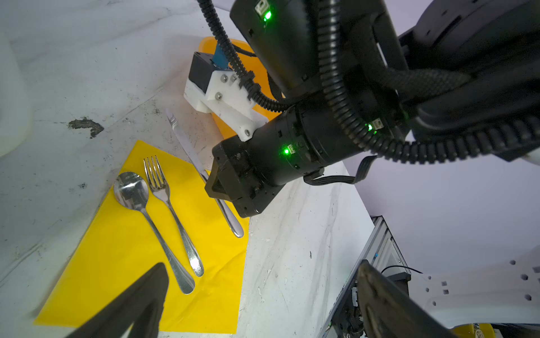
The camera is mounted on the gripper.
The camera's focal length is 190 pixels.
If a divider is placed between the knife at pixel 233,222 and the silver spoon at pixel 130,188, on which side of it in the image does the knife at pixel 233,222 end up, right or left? right
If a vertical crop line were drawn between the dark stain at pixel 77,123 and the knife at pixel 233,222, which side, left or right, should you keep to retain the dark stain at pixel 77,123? left
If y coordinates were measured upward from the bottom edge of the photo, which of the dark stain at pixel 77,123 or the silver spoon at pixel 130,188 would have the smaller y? the silver spoon
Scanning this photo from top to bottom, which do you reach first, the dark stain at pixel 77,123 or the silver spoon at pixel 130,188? the dark stain
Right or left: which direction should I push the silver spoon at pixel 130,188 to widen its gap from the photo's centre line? left
